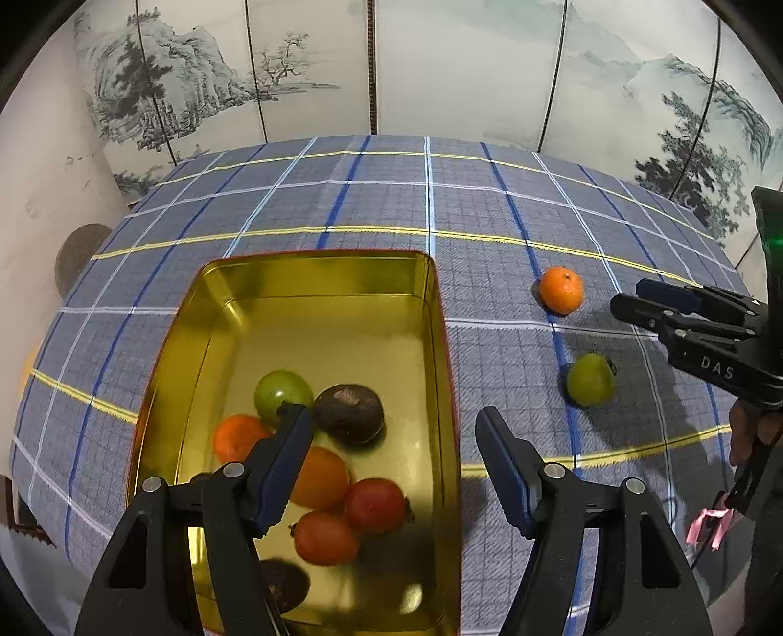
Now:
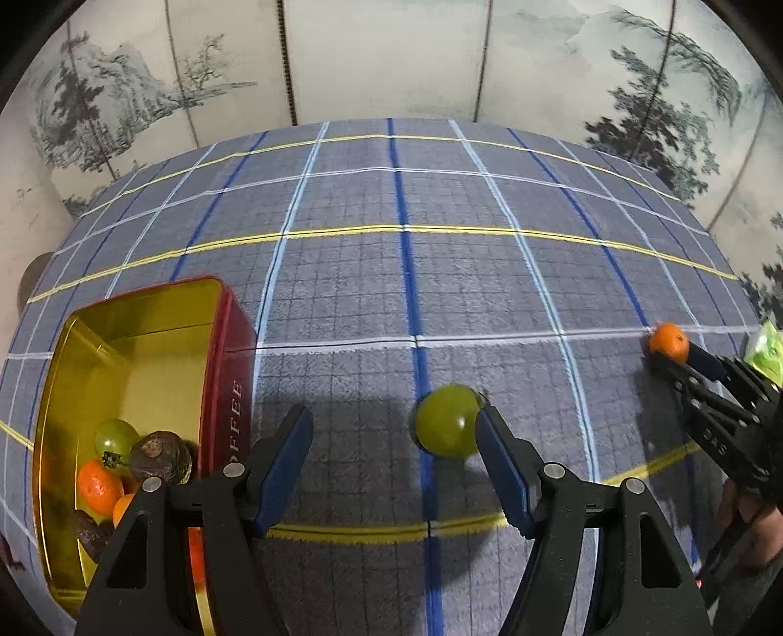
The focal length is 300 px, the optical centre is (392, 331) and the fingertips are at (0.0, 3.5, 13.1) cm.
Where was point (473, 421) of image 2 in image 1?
[611, 382]
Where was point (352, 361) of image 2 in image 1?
[513, 336]
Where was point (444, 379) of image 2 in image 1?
[574, 355]
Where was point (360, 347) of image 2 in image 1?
[518, 326]
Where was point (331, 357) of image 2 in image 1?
[497, 332]
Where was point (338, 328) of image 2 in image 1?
[498, 311]
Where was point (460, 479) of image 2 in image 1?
[592, 425]
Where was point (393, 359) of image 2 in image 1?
[542, 337]
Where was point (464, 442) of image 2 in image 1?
[606, 396]
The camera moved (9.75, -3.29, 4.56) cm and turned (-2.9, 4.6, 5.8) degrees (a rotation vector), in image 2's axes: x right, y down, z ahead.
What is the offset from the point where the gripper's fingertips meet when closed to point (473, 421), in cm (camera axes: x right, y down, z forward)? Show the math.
Same point in image 1: (611, 382)
Lens distortion: too large to triangulate
Depth by eye ≈ 12.8 cm
Right of the camera ≈ 3.7 cm
Down from the camera ≈ 4.1 cm
From the fingertips = (right, down, depth) - fingertips = (3.7, 4.1, 12.8) - (0.0, 3.5, 13.1) = (3.7, 0.6, -0.3) cm
If I closed now, would that point be between the fingertips? maybe
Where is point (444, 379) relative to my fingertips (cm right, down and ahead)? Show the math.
Same point in image 1: (574, 355)
Lens distortion: too large to triangulate
Depth by eye ≈ 17.0 cm
Right of the camera = (x - centre x) * depth / focal length = (444 - 392) * 17.0 / 300 = 2.9 cm
Down from the camera = (y - centre y) * depth / focal length = (379 - 331) * 17.0 / 300 = 2.7 cm
From the fingertips = (right, down, depth) - fingertips = (2.9, 2.7, 17.0) - (0.0, 3.5, 13.1) = (2.9, -0.8, 3.9) cm
If I closed now, would that point be between the fingertips? no
